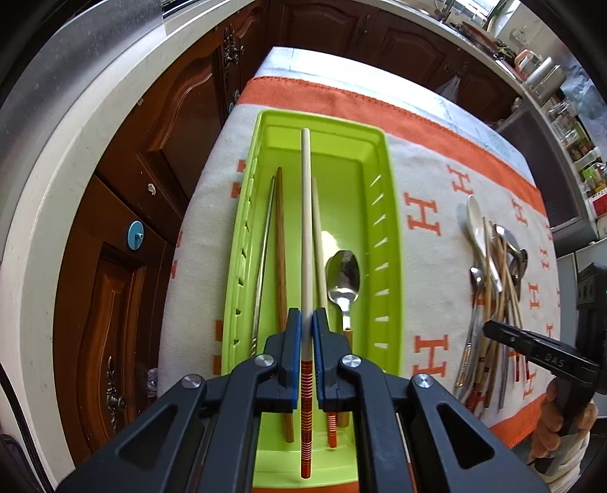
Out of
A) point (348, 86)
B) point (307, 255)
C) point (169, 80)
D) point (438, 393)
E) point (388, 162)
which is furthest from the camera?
point (348, 86)

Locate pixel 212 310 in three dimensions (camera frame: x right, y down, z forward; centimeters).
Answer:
(-7.1, 4.1, 17.2)

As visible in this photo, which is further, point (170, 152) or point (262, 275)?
point (170, 152)

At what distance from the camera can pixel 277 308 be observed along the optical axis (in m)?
0.179

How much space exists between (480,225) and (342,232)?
0.209 metres

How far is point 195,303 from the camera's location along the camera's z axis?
171 mm

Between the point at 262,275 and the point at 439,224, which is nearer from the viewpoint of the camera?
the point at 262,275

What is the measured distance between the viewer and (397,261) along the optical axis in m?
0.160

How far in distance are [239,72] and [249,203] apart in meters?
0.511

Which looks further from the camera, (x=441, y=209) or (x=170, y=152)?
(x=170, y=152)

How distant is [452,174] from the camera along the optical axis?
0.257 metres

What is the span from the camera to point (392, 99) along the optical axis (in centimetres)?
28.5

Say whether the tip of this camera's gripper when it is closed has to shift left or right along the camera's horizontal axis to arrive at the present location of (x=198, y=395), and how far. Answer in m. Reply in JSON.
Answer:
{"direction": "left", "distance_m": 0.033}

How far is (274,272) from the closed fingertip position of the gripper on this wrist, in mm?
64

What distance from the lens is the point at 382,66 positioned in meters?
0.636

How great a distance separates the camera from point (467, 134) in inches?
12.10

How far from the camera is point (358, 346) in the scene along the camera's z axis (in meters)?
0.180

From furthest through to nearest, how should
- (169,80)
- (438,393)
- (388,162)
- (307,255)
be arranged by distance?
(169,80), (388,162), (307,255), (438,393)

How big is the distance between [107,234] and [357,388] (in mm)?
261

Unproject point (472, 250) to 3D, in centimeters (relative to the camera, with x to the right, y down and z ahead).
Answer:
(20.8, -0.9, 23.0)

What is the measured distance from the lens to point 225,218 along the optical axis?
0.632ft

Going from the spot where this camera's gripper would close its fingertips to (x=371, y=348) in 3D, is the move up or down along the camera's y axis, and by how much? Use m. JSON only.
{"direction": "down", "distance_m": 0.039}

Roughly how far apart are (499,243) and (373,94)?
0.280 meters

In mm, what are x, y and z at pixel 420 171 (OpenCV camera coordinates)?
(144, -104, 245)

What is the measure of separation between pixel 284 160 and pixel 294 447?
10.34 inches

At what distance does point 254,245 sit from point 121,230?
0.171m

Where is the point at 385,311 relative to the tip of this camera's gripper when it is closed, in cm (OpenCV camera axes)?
(6.3, 0.6, 3.4)
